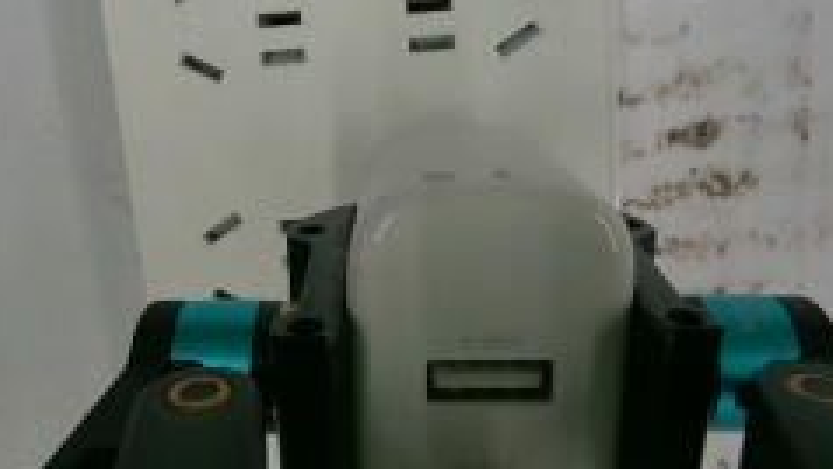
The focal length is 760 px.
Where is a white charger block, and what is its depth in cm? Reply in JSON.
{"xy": [491, 253], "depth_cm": 7.8}
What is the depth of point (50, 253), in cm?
17.2
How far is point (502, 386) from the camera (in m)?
0.081
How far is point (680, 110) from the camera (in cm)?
15.5
